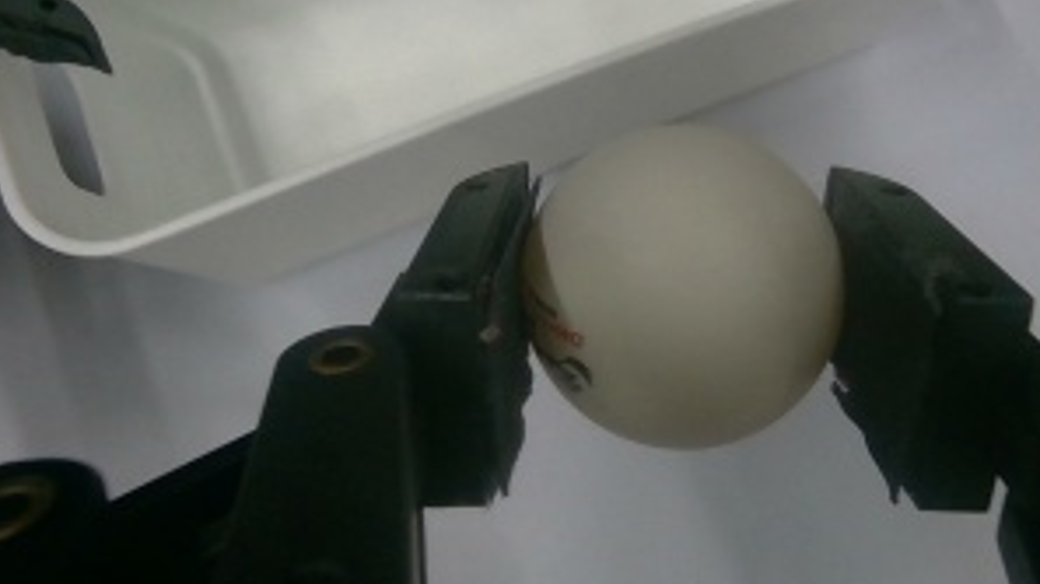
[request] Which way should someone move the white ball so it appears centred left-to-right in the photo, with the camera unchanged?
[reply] left
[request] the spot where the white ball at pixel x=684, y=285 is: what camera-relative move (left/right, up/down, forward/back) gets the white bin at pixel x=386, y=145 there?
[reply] right by 5.8 cm, down by 2.0 cm, back by 9.2 cm
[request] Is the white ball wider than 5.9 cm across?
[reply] no
